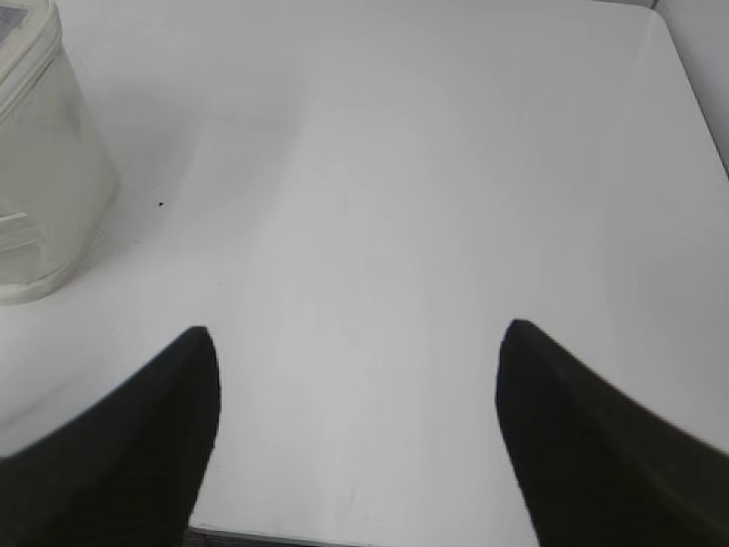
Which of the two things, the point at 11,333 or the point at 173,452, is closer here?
the point at 173,452

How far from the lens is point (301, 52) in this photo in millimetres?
529

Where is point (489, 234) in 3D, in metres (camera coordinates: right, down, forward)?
(0.091, -0.014, 0.417)

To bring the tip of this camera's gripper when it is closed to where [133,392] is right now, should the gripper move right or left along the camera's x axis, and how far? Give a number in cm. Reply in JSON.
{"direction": "left", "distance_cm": 3.6}

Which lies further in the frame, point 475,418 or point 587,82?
point 587,82

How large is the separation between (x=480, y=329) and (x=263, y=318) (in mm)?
143

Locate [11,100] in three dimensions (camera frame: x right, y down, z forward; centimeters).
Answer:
(-18.6, -7.9, 29.4)

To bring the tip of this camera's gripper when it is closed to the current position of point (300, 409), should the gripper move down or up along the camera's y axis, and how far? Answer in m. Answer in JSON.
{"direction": "down", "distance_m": 0.068}

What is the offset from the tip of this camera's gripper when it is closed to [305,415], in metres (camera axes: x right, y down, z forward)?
(-0.035, 0.071, 0.209)

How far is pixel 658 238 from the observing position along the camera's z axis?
42.2cm

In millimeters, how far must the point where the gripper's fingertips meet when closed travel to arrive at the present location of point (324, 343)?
240

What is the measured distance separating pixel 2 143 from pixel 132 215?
4.91 inches

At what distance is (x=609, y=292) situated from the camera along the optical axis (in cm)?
39.2

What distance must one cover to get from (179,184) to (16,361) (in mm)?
162

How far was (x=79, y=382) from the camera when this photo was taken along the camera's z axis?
1.100ft

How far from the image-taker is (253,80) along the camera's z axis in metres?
0.503

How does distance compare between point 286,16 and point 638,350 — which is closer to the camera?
point 638,350

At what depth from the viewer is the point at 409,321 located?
37.0cm

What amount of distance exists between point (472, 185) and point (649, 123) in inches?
7.25

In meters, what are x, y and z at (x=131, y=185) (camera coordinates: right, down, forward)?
(-0.178, -0.051, 0.425)

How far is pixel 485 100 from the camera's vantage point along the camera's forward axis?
0.504m

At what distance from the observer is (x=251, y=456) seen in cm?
31.6

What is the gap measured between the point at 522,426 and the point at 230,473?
244mm

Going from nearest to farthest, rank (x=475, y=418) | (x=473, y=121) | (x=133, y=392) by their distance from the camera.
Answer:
(x=133, y=392) → (x=475, y=418) → (x=473, y=121)

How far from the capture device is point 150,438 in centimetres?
8.6

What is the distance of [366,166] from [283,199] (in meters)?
0.074

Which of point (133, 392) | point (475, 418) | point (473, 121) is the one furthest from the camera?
point (473, 121)
